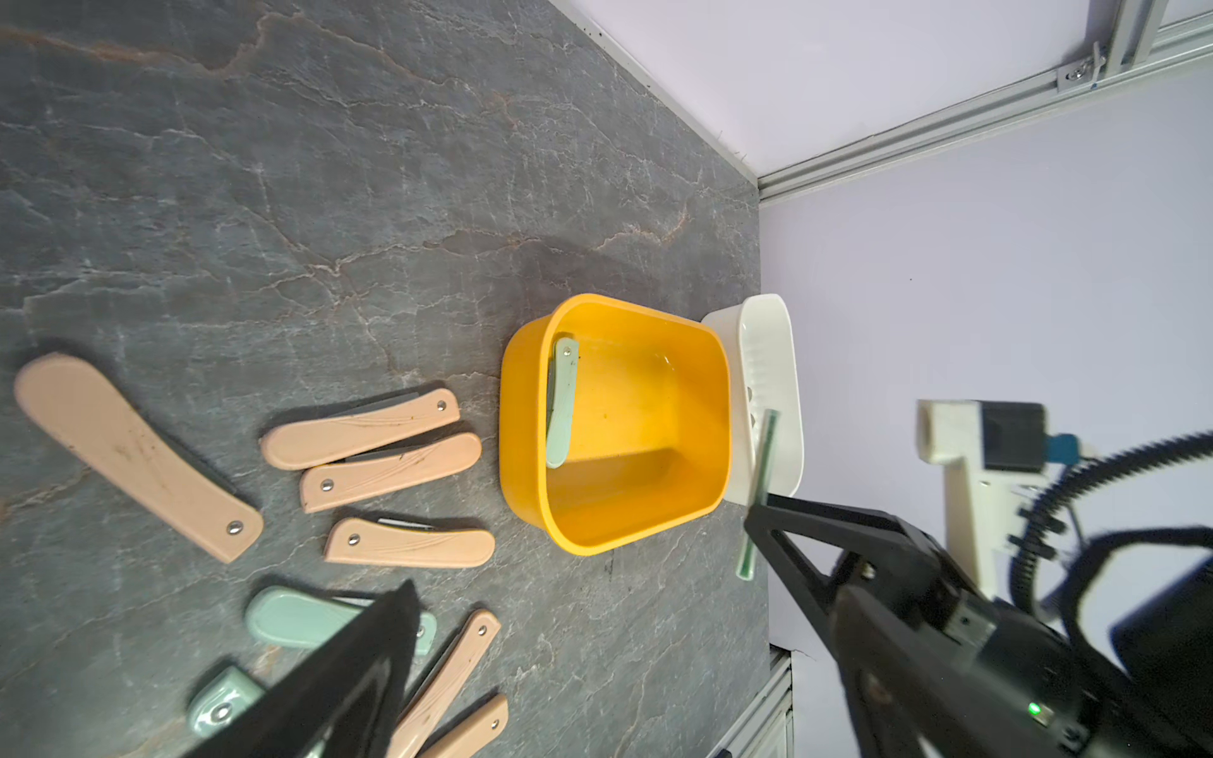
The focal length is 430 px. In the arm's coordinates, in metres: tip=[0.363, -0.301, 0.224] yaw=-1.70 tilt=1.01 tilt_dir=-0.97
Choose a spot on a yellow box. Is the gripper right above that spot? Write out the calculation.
Yellow box: at (642, 477)
Spot straight below the gripper: (325, 512)
Gap right in the image ≈ 0.263 m
Gap up in the image ≈ -0.001 m
Image right, in the arm's axes = (cos(yaw), sin(yaw)) = (cos(-1.70), sin(-1.70)) = (-0.129, -0.992)
Image up, in the arm's axes = (-sin(yaw), cos(yaw)) = (0.992, -0.129)
Move = gap right × image right + gap up × image up = 0.263 × (-0.129, -0.992) + (-0.001) × (0.992, -0.129) = (-0.035, -0.261) m
Goal = tip + move = (0.363, -0.301) + (-0.035, -0.261) = (0.328, -0.562) m
Distance to move = √((-0.035)² + (-0.261)²) = 0.263 m
Lined up (within 0.02 m)? 0.263 ≥ 0.02, so no
